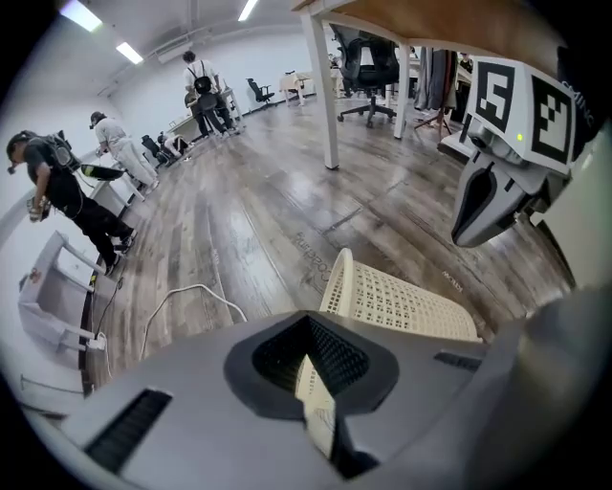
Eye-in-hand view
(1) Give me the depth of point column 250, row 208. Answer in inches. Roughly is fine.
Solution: 26in.
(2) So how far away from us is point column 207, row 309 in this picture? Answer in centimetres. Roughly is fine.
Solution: 42cm.
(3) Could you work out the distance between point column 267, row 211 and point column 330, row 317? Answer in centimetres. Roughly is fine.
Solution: 59cm.
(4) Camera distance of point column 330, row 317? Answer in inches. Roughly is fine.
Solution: 4in.
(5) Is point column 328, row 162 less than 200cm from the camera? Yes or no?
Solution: Yes.
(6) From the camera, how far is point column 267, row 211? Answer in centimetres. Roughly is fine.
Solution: 62cm.
